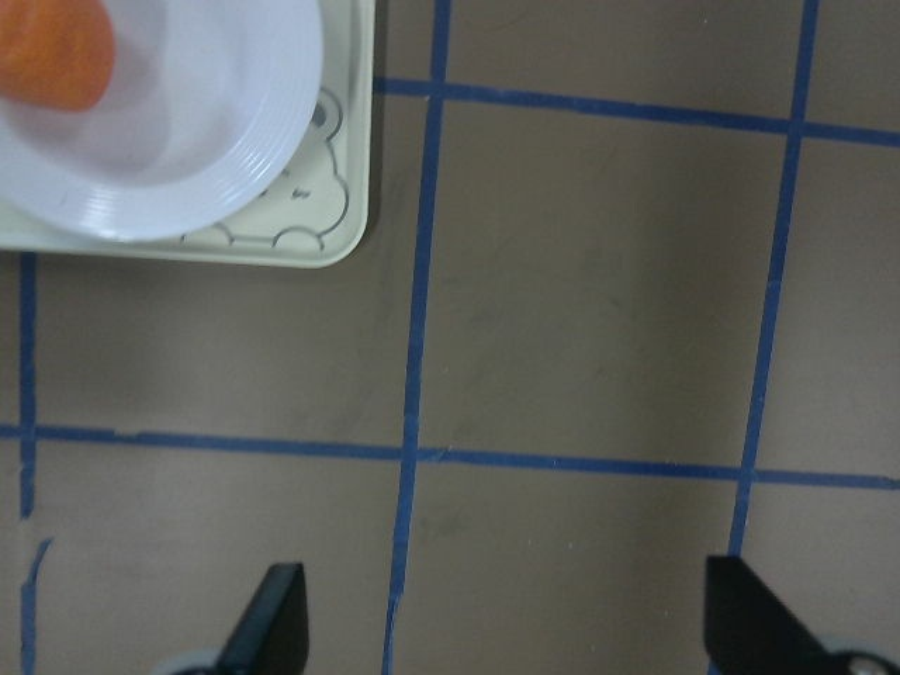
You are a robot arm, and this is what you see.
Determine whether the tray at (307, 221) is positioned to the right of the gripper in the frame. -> no
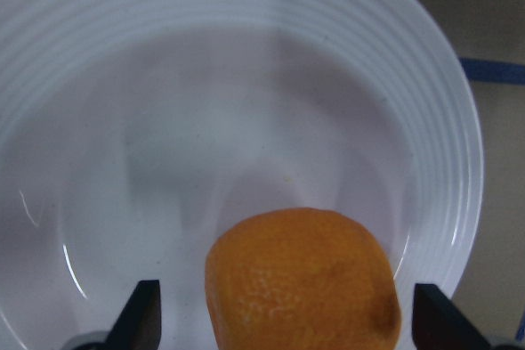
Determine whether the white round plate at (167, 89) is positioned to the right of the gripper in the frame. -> no
